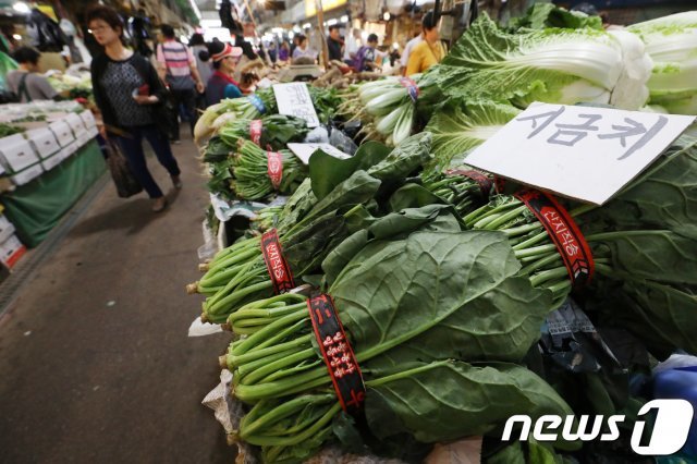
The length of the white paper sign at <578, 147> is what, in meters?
0.272
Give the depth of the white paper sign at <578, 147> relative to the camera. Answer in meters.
0.449
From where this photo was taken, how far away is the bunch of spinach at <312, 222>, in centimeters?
48.1
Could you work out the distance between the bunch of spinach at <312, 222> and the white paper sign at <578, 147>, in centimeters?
33.0
